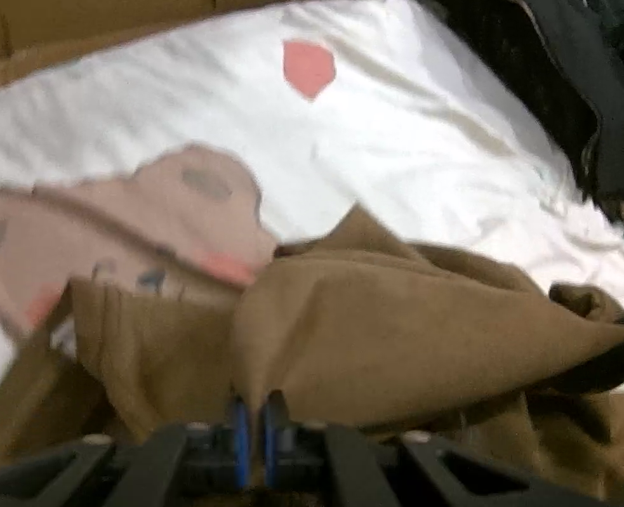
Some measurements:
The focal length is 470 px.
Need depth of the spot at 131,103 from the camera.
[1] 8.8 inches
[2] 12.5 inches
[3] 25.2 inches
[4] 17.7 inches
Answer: 2
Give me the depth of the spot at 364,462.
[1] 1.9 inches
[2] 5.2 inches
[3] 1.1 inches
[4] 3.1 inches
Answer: 4
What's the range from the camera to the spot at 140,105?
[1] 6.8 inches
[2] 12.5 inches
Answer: 2
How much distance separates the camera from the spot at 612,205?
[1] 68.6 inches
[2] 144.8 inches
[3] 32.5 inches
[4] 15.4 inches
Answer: 4
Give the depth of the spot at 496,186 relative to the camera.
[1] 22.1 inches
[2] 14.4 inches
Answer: 2
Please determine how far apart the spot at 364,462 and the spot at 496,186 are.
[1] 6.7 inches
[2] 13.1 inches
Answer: 2
